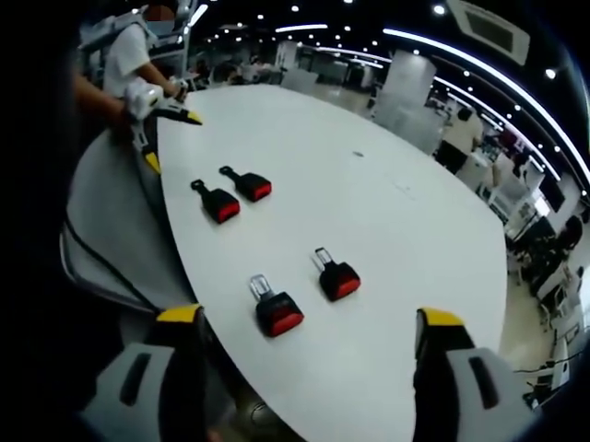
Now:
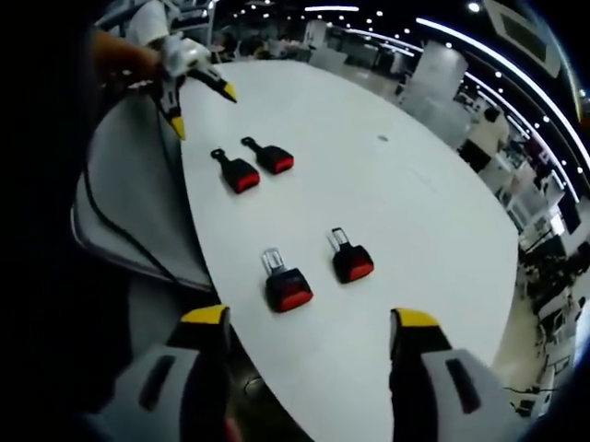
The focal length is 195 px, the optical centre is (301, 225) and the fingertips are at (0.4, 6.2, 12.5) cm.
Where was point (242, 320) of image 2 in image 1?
[237, 347]
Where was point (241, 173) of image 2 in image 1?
[222, 203]
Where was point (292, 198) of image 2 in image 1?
[273, 223]
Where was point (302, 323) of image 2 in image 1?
[297, 345]
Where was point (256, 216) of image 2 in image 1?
[239, 245]
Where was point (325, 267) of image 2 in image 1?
[312, 287]
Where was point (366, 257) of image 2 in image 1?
[352, 273]
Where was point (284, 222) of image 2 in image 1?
[267, 248]
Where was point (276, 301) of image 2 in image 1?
[267, 326]
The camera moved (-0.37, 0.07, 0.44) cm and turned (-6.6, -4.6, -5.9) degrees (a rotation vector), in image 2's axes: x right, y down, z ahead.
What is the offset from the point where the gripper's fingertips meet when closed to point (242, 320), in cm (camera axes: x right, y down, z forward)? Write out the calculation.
Same point in image 1: (237, 347)
Lens distortion: too large to triangulate
Depth by eye ≈ 21.5 cm
Right of the camera ≈ -7.3 cm
Down from the camera ≈ 11.9 cm
Offset = (right, down, depth) − fingertips = (-7.3, 11.9, 21.5) − (0.4, 6.2, 12.5) = (-7.7, 5.7, 9.0) cm
Between the fingers? no
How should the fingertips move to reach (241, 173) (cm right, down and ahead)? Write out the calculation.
Same point in image 1: (222, 203)
Lens distortion: small
Corrected for the turn = (222, 203) rotated by (6.6, 4.6, 5.9) degrees = (242, 174)
Disparity in x = 242 − 241 = 1 px, too small to triangulate
Depth by eye ≈ 31.2 cm
Right of the camera ≈ -10.1 cm
Down from the camera ≈ -8.9 cm
Offset = (right, down, depth) − fingertips = (-10.1, -8.9, 31.2) − (0.4, 6.2, 12.5) = (-10.5, -15.1, 18.7) cm
Between the fingers? no
